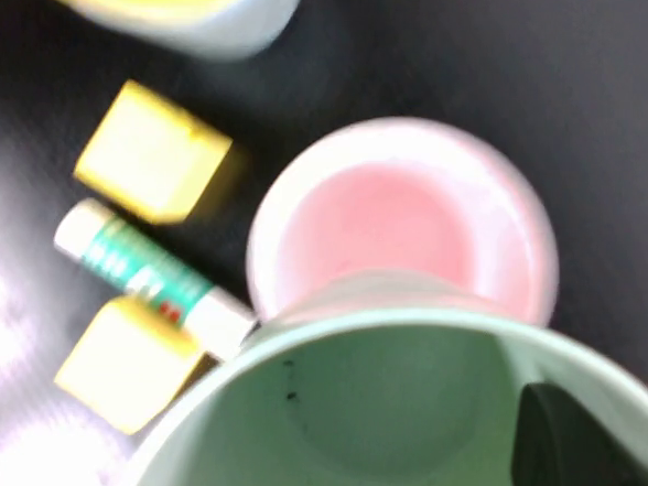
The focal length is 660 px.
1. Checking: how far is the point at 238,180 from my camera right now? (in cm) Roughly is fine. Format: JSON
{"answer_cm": 27}
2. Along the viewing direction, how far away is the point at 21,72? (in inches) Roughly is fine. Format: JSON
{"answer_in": 11}
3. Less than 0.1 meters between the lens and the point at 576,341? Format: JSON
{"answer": false}
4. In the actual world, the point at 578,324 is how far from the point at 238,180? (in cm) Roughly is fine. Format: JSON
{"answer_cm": 15}
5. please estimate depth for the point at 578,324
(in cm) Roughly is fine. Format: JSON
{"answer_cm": 27}
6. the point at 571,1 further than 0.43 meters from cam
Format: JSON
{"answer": false}
